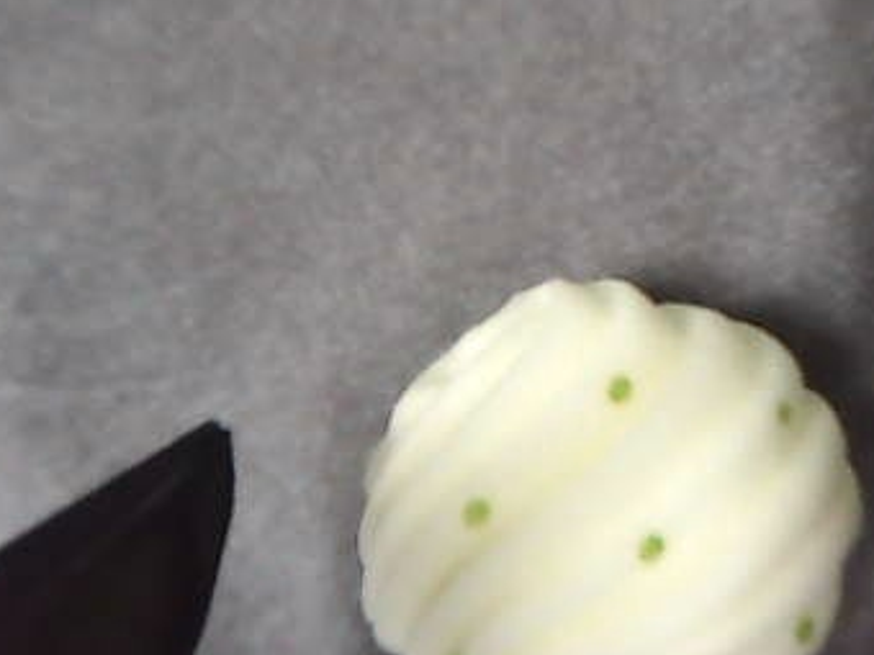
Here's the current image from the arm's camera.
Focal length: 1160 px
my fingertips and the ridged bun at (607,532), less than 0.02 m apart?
Yes
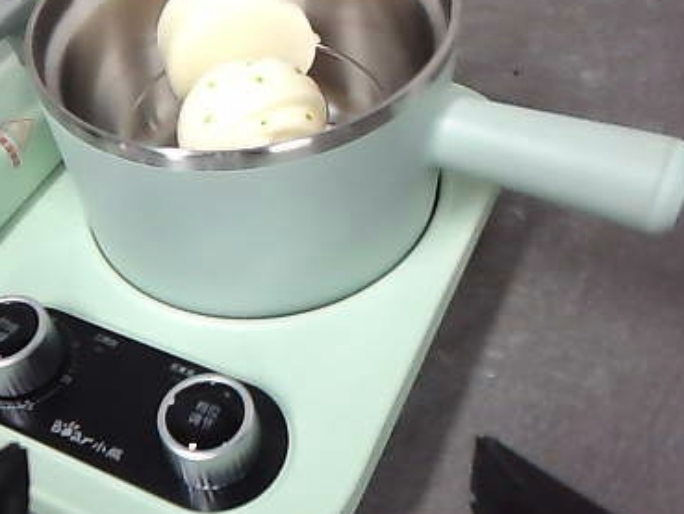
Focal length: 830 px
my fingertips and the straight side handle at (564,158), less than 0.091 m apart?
No
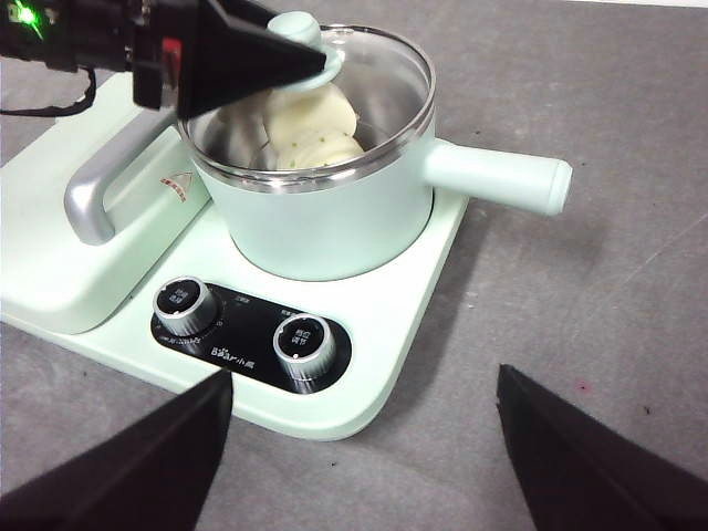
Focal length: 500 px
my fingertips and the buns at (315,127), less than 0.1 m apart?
No
